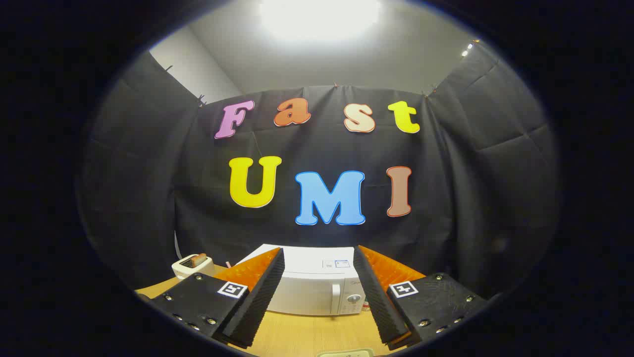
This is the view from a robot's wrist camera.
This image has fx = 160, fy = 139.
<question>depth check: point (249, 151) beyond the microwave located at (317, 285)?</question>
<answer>Yes</answer>
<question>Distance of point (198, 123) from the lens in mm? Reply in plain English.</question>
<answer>In this image, the depth of point (198, 123) is roughly 837 mm.</answer>
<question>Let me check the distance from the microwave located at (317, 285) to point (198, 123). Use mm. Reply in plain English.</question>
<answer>The direct distance between the microwave located at (317, 285) and point (198, 123) works out to 1291 mm.</answer>
